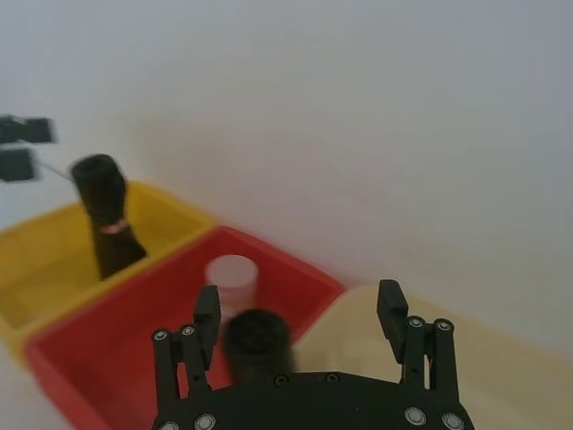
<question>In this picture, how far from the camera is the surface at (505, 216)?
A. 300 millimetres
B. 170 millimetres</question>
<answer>A</answer>
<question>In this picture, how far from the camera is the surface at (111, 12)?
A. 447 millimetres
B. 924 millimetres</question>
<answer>A</answer>
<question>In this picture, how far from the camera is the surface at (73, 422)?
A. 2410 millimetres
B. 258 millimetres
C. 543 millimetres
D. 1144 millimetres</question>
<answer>B</answer>
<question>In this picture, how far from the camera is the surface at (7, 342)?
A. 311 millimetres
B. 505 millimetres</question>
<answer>A</answer>
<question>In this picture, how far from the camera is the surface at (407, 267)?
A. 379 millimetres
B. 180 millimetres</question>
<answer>A</answer>
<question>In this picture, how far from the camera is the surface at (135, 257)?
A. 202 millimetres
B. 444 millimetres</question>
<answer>B</answer>
